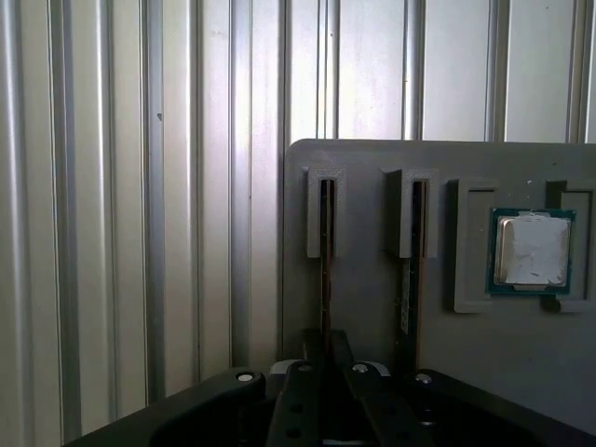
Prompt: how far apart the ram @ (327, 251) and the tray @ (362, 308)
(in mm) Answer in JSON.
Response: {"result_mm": 35}

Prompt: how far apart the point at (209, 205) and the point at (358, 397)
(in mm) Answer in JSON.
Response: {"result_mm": 107}

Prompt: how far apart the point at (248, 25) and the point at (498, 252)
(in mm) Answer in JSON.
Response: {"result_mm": 148}

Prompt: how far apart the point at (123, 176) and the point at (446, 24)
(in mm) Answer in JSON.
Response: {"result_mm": 163}

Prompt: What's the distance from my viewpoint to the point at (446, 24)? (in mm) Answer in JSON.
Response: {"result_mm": 166}

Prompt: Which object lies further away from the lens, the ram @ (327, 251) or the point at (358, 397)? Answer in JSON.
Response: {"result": "ram @ (327, 251)"}

